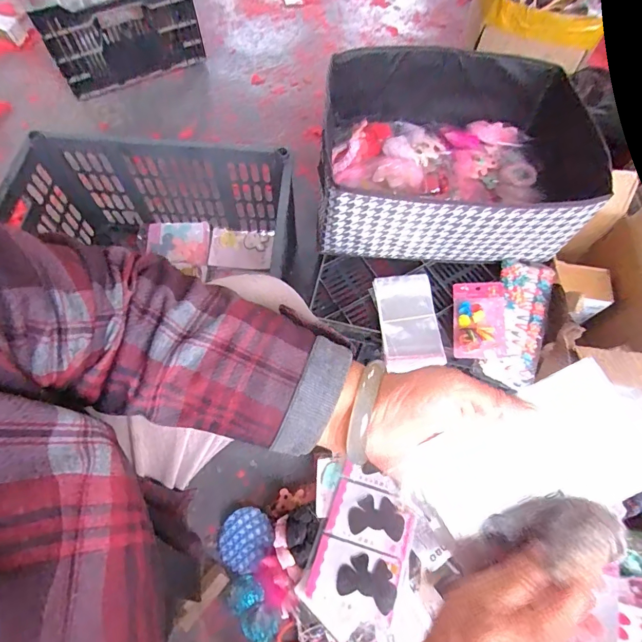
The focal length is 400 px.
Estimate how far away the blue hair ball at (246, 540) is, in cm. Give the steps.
Endpoints: (245, 506), (245, 574)
Physical size ≈ 11.5 cm
Size in the image = 574 - 506 = 68 px
Distance = focal length · physical size / size in the image = 400 · 11.5 / 68 = 67.6 cm
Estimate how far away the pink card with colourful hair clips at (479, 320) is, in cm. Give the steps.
Endpoints: (479, 282), (479, 359)
Physical size ≈ 12.6 cm
Size in the image = 359 - 282 = 77 px
Distance = focal length · physical size / size in the image = 400 · 12.6 / 77 = 65.5 cm
